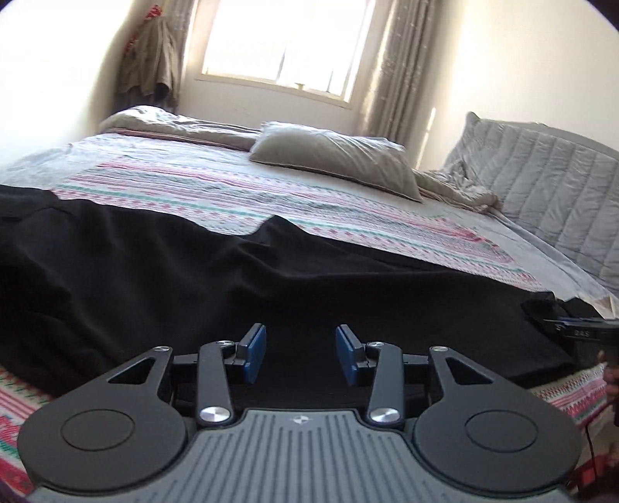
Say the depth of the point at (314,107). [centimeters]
221
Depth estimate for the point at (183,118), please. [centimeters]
127
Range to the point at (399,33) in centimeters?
183
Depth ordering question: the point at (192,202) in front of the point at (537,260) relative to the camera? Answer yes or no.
yes
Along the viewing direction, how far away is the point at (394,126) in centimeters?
226
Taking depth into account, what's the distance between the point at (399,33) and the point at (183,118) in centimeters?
204
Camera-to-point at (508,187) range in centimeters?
117
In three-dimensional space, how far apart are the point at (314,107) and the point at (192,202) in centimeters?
219
